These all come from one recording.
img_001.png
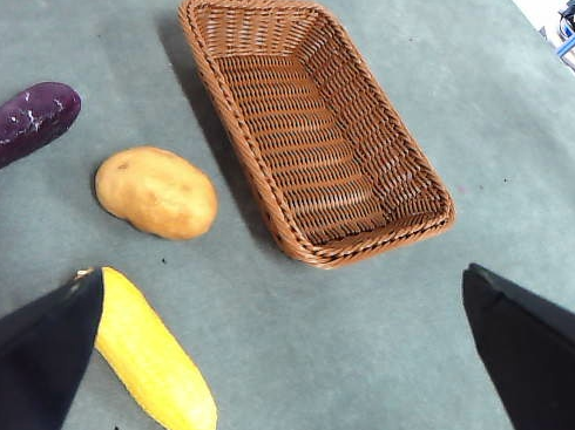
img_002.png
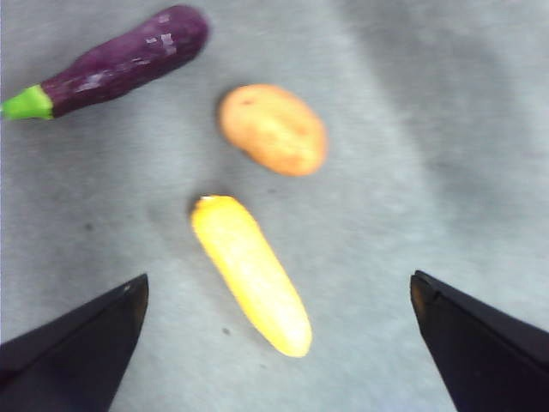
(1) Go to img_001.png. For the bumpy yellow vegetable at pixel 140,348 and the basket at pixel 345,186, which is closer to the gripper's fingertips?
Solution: the bumpy yellow vegetable
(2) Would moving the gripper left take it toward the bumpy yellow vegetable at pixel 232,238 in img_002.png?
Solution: yes
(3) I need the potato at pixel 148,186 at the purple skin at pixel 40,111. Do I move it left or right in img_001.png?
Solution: left
